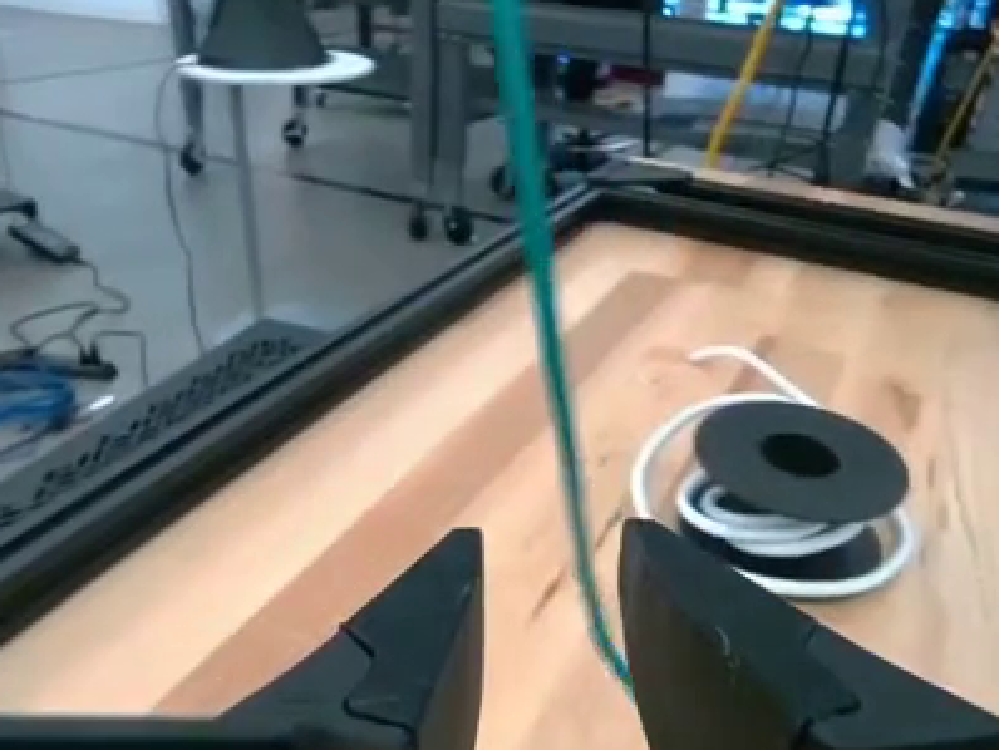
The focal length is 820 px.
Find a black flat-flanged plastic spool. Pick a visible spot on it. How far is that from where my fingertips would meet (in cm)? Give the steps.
Where the fingertips would meet: at (556, 566), depth ≈ 11.0 cm
Black flat-flanged plastic spool: at (789, 455), depth ≈ 27.6 cm
Ahead = object depth − fingertip depth = 27.6 − 11.0 = 16.6 cm
Right of the fingertips ≈ 9.5 cm
Down from the fingertips ≈ -0.8 cm
Total distance = √(ahead² + right² + down²) = √(16.6² + 9.5² + (-0.8)²) = 19.1 cm
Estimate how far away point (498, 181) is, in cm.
303.3
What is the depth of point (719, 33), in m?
1.83
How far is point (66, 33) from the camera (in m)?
5.02
